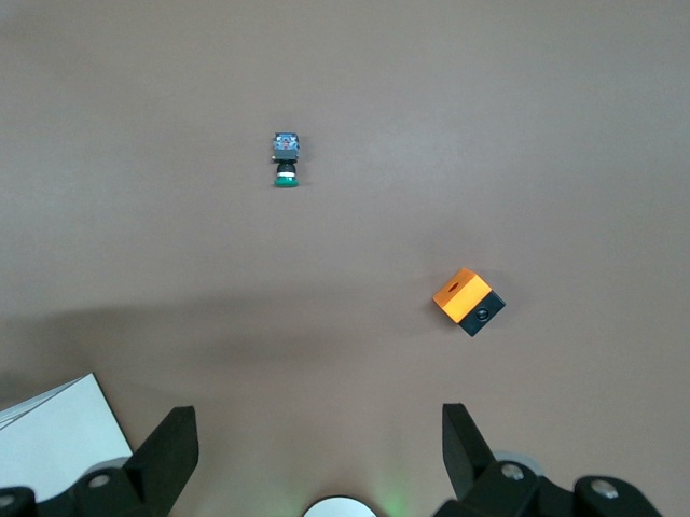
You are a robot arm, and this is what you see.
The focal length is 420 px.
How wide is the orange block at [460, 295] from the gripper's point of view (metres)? I'd estimate 0.071 m.
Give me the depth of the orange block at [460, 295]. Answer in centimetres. Depth: 61.0 cm.
